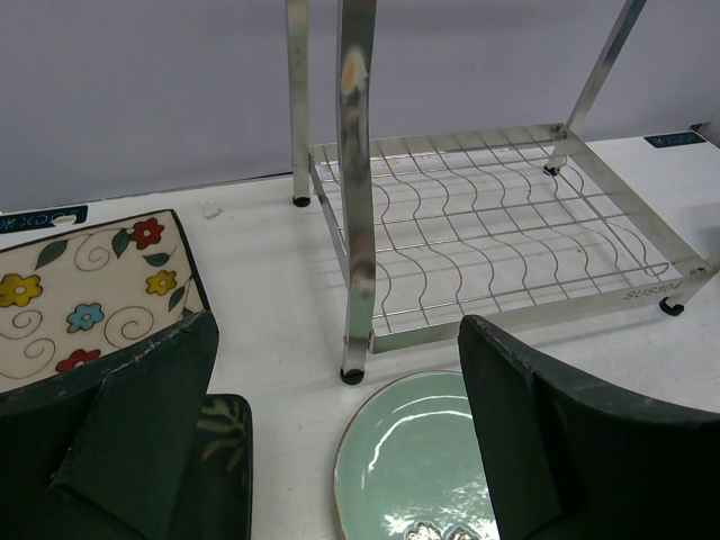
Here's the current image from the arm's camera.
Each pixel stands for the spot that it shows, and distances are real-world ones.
Measure point (239, 231) to point (376, 381), straight line. 25.8cm
Measure point (32, 115) to point (144, 110), straight line. 11.8cm
Measure point (64, 414) to point (476, 405), straight line. 10.2cm
whether point (476, 405) is farther from the viewer than point (32, 115) No
I'd like to know which is nearer the camera: point (239, 231) or point (376, 381). Point (376, 381)
